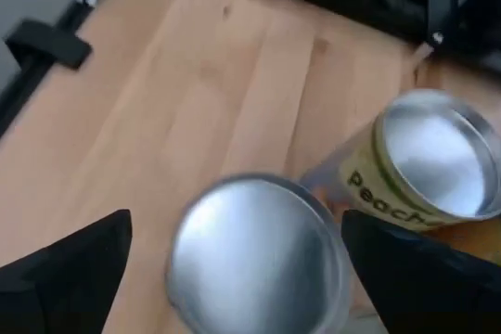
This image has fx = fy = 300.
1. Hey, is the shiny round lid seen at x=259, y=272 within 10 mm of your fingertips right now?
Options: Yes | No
No
